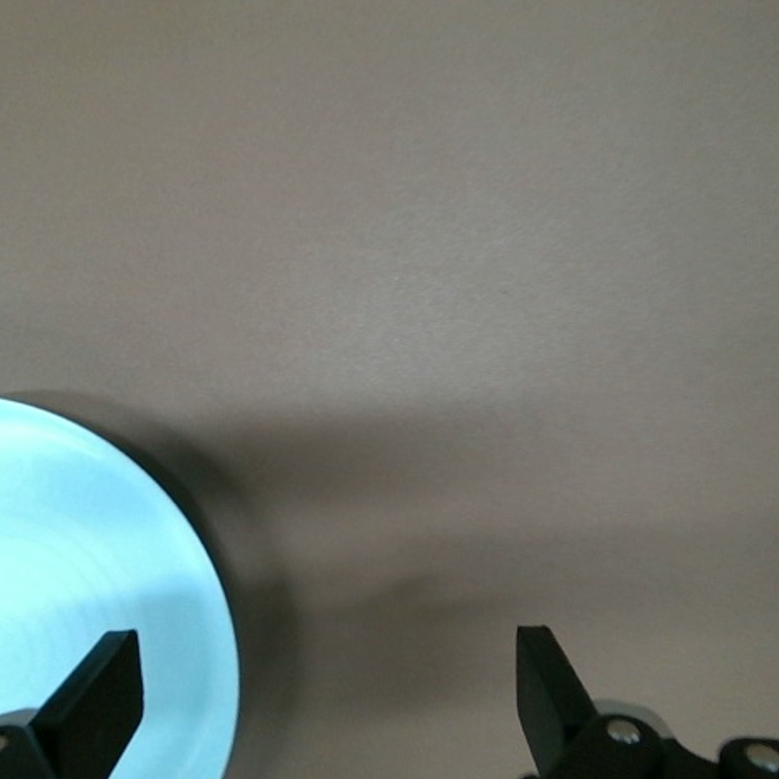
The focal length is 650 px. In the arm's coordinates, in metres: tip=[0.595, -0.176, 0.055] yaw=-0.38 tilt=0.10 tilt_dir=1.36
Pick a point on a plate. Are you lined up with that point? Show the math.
Plate: at (0, 538)
Where the gripper would land: (342, 574)
Offset right in the image ~ -0.119 m
Offset up in the image ~ 0.014 m
Image right, in the arm's axes = (cos(yaw), sin(yaw)) = (cos(-0.38), sin(-0.38)) = (0.929, -0.371)
Image up, in the arm's axes = (-sin(yaw), cos(yaw)) = (0.371, 0.929)
Move = offset right * image right + offset up * image up = -0.119 * (0.929, -0.371) + 0.014 * (0.371, 0.929) = (-0.105, 0.057) m
Target = tip + move = (0.595, -0.176) + (-0.105, 0.057) = (0.490, -0.119) m
Distance to move = sqrt((-0.105)**2 + 0.057**2) = 0.119 m
Lined up (within 0.02 m)? 0.119 >= 0.02, so no
